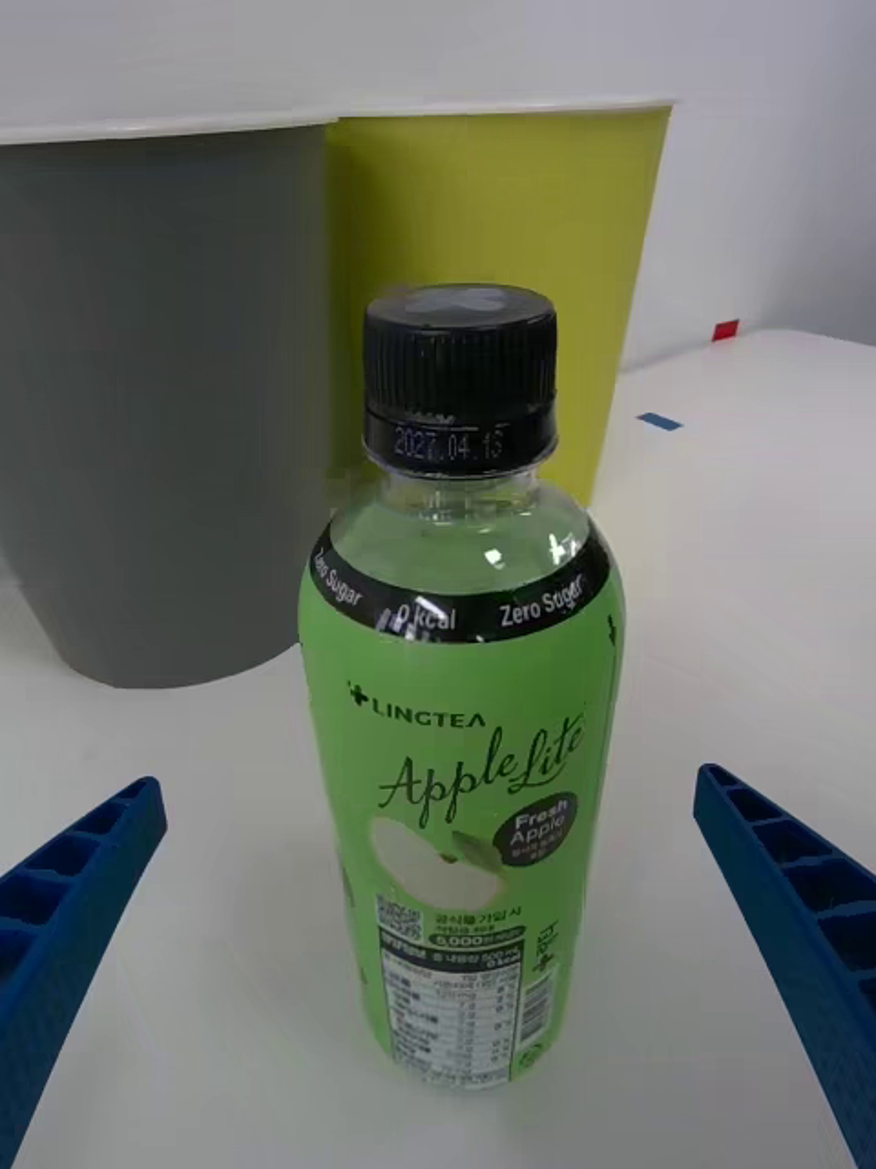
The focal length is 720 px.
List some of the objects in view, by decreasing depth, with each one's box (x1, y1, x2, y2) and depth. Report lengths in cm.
1. blue tape piece: [639, 413, 683, 431], 60.1 cm
2. yellow-green bin: [327, 104, 670, 502], 33.3 cm
3. gray bin: [0, 126, 330, 687], 27.2 cm
4. green plastic bottle: [299, 285, 624, 1089], 11.1 cm

